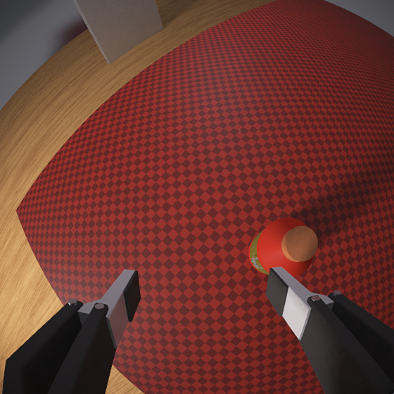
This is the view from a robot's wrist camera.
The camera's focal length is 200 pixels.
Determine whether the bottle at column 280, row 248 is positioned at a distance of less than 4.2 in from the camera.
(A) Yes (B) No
(B)
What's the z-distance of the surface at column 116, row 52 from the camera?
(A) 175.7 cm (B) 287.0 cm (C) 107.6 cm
(A)
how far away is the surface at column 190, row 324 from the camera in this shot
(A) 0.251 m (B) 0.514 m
(A)
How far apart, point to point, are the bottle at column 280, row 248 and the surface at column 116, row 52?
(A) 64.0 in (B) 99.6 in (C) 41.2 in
(B)
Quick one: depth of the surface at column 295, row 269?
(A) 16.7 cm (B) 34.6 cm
(A)
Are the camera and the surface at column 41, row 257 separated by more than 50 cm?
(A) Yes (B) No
(B)
